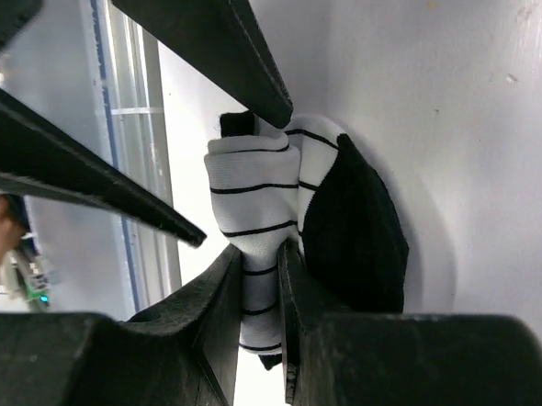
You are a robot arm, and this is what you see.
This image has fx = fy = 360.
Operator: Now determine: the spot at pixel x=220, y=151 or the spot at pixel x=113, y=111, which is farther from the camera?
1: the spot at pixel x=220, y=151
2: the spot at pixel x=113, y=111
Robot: 2
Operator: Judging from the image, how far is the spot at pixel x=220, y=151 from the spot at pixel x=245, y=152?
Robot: 0.010m
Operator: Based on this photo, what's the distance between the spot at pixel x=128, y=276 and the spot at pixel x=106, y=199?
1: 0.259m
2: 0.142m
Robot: 1
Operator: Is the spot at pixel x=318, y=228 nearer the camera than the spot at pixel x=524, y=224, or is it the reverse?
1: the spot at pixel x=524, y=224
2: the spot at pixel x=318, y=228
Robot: 1
